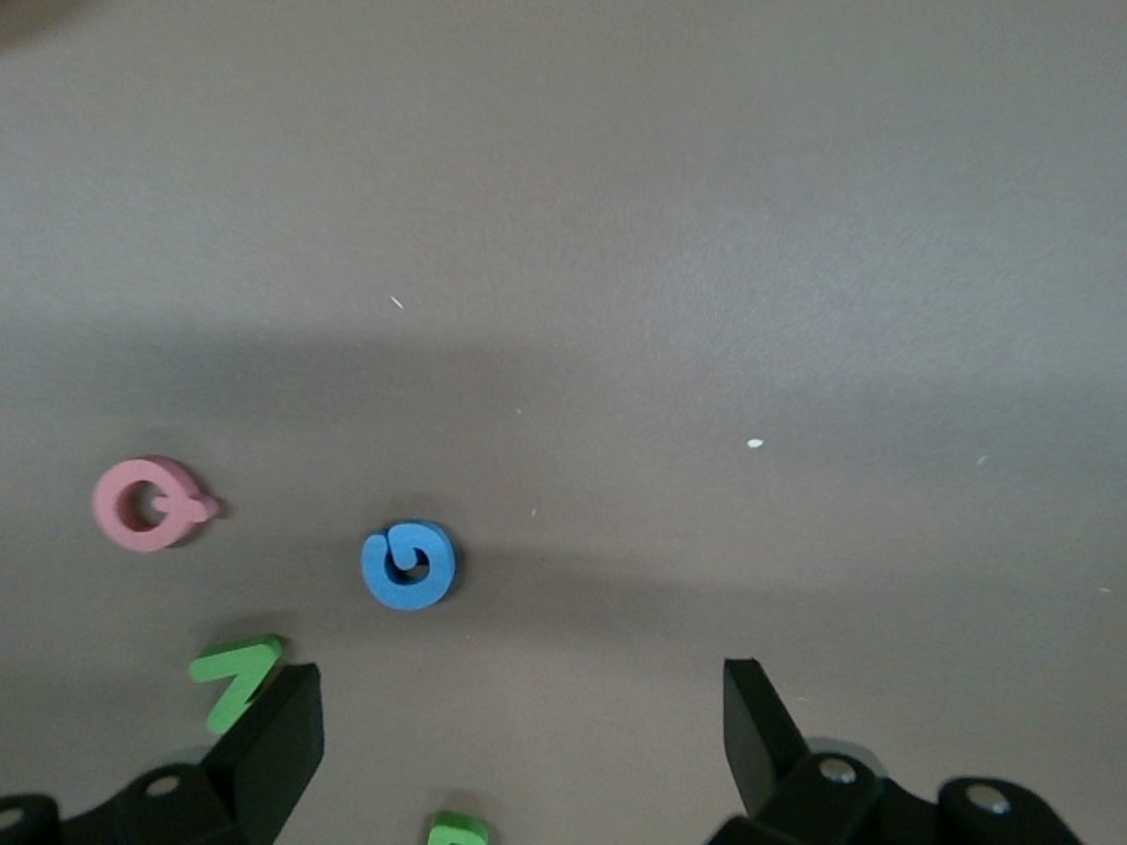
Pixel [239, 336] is 0.00 meters above the tabletop.
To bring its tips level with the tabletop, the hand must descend 0.08 meters.
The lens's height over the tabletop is 0.24 meters.
